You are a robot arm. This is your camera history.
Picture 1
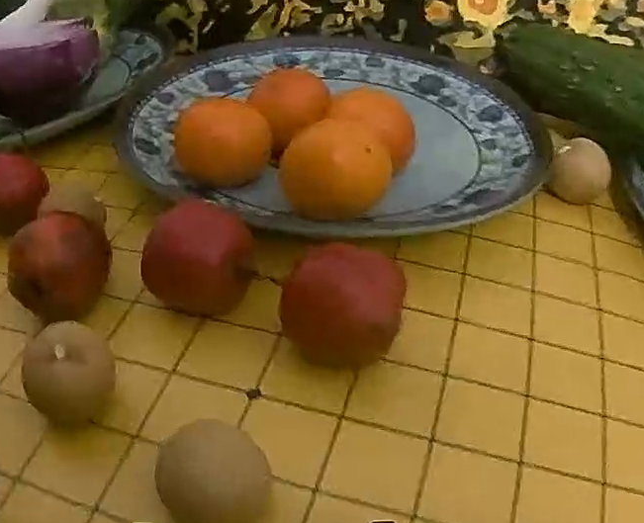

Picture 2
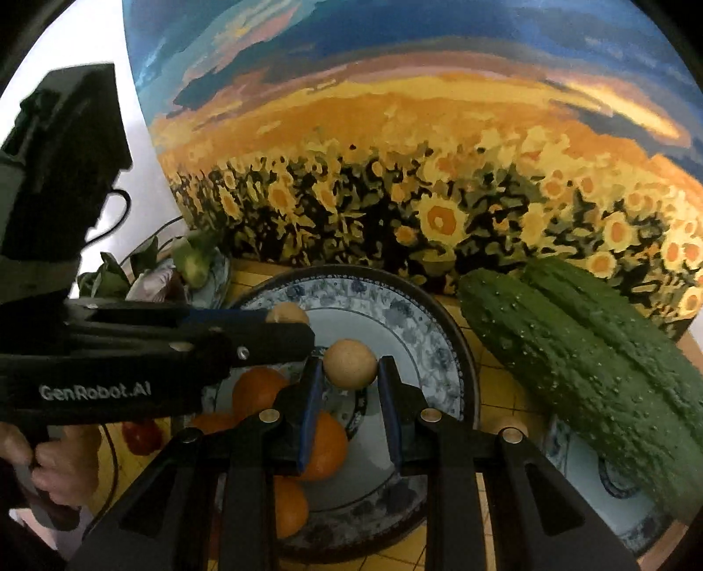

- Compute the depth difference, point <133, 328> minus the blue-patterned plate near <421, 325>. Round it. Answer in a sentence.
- Depth difference is -8 centimeters.
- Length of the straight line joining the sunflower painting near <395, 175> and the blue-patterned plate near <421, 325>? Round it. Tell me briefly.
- Roughly 8 centimeters.
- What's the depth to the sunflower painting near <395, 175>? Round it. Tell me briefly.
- Somewhere near 13 centimeters.
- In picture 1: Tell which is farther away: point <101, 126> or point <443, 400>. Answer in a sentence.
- That's point <101, 126>.
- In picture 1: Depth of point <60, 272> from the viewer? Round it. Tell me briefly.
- 16 centimeters.
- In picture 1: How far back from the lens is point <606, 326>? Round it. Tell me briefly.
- Somewhere near 18 centimeters.
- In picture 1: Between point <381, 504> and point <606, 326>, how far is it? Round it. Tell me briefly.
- ~10 centimeters
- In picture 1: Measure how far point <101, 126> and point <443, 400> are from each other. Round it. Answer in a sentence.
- That's roughly 21 centimeters.
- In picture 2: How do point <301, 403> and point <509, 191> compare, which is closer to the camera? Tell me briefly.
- point <301, 403>
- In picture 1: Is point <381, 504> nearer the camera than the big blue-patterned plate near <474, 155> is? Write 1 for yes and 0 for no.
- 1
